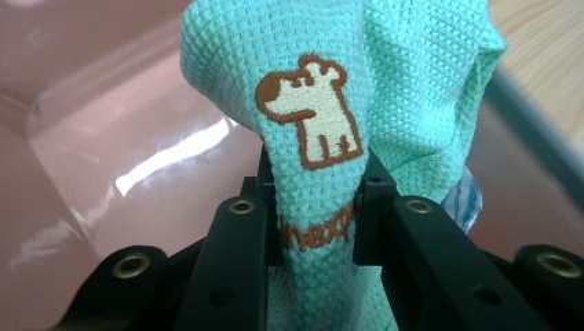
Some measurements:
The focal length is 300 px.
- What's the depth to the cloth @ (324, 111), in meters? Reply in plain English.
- The cloth @ (324, 111) sits about 0.074 metres away.
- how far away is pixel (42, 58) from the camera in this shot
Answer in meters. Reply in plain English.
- 0.162 metres, roughly.
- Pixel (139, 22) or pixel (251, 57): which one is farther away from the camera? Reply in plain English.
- Pixel (139, 22) is deeper.
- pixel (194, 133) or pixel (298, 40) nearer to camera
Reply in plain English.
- Closer: pixel (298, 40)
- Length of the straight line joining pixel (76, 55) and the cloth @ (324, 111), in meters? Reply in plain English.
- About 0.174 metres apart.
